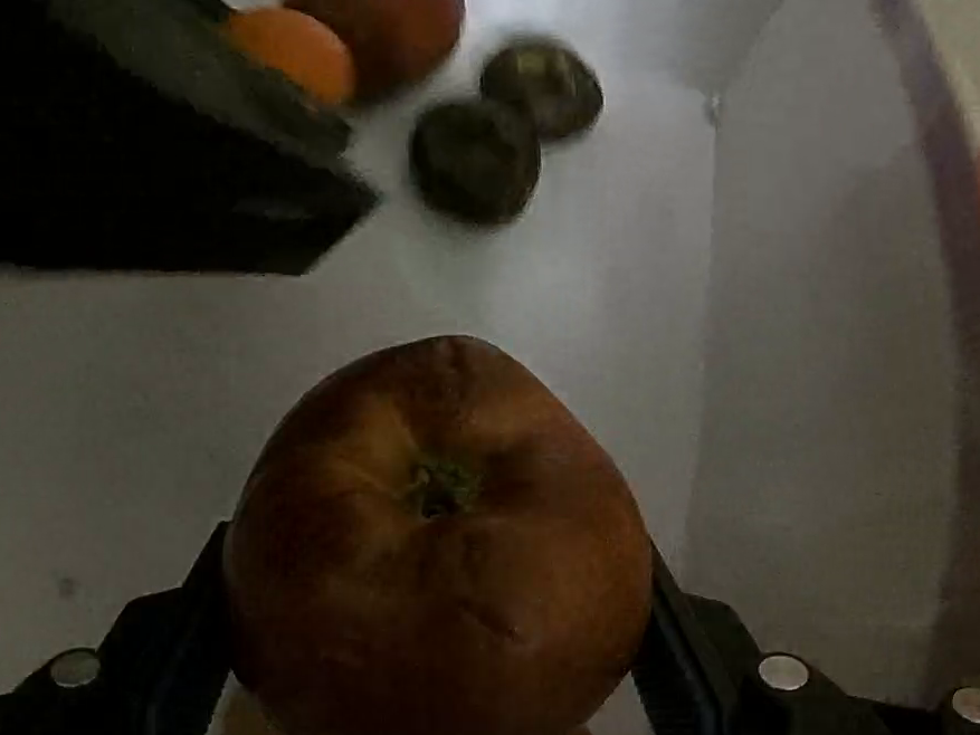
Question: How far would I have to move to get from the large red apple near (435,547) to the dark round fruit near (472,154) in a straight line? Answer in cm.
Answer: 15cm

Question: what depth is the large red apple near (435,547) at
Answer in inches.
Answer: 3in

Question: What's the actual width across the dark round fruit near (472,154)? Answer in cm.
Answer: 4cm

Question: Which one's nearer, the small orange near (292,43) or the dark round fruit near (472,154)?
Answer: the small orange

